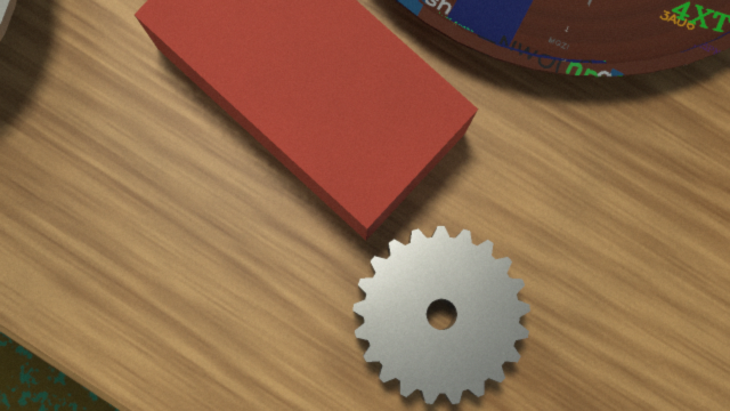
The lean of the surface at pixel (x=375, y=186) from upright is 90 degrees.
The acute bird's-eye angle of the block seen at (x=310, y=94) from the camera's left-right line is 43 degrees.
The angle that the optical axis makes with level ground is 82 degrees.
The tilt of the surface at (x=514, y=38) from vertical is 62 degrees.
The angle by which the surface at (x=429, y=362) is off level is 0 degrees.
